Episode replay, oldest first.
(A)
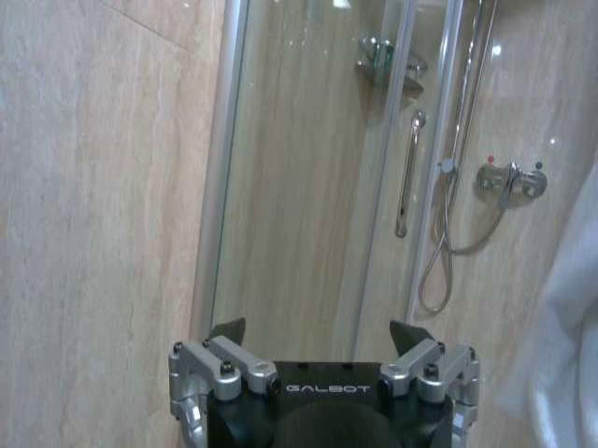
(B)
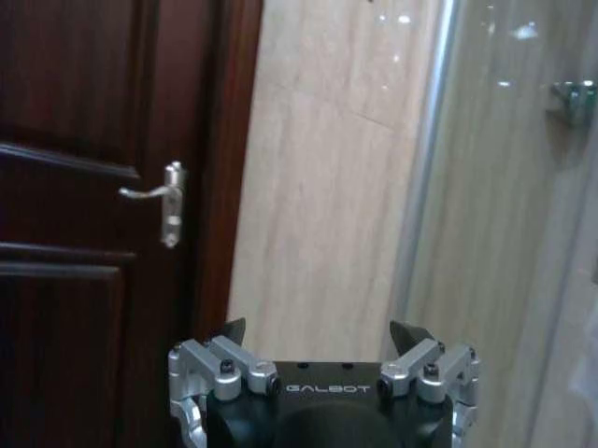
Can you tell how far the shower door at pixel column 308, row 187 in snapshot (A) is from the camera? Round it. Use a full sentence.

The image puts the shower door at pixel column 308, row 187 in snapshot (A) at a depth of 0.57 meters.

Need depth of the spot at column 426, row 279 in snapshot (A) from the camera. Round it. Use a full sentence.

From the lens, the spot at column 426, row 279 in snapshot (A) is about 1.17 meters away.

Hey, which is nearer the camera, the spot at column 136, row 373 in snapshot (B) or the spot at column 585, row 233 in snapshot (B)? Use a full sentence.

Comparing the spot at column 136, row 373 in snapshot (B) and the spot at column 585, row 233 in snapshot (B), the smaller distance from the camera belongs to the spot at column 136, row 373 in snapshot (B).

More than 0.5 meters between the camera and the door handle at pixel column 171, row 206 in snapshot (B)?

yes

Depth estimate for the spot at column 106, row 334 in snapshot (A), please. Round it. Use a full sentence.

The spot at column 106, row 334 in snapshot (A) appears at a camera distance of 0.57 meters.

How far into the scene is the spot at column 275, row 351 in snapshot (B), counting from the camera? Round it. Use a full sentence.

The z-distance from the camera to the spot at column 275, row 351 in snapshot (B) is 0.77 meters.

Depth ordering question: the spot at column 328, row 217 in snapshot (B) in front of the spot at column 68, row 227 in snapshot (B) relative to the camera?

no

